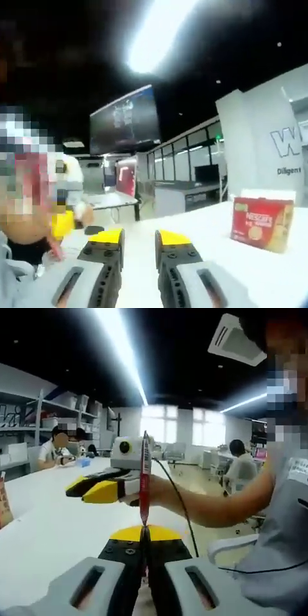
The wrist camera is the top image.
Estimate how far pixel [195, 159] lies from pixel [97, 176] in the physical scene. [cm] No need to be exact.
A string stretched from pixel [97, 176] to pixel [195, 159] would measure 350 cm.

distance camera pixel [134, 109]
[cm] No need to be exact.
From the viewpoint of this photo, pixel [134, 109] is 76 cm away.

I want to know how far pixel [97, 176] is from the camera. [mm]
In this image, the depth of pixel [97, 176] is roughly 4591 mm.

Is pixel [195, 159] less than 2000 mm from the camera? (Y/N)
N

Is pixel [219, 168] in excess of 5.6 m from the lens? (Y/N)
N

